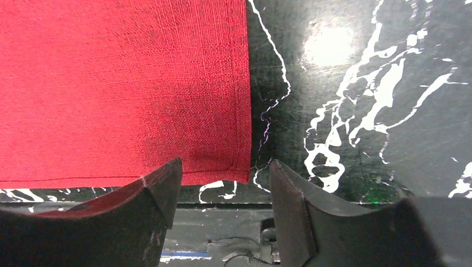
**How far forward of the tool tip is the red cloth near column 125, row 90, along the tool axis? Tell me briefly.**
I'd say 1.1 inches.

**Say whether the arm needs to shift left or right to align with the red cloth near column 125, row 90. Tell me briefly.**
Easy: left.

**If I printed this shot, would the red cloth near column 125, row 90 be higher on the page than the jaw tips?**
Yes.

